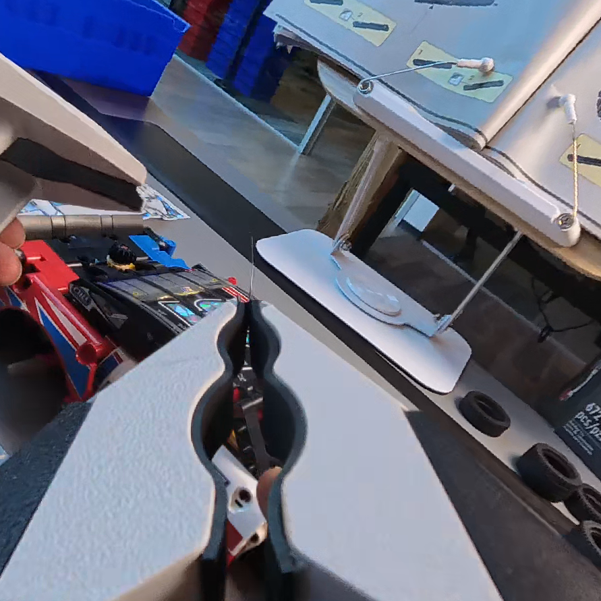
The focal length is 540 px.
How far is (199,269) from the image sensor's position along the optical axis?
299mm

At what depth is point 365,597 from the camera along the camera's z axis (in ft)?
0.206

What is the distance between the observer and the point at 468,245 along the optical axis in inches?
165.78

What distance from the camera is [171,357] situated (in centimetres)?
10.5

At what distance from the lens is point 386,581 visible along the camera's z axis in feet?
0.212

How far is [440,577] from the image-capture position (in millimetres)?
66

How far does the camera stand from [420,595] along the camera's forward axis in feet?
0.208
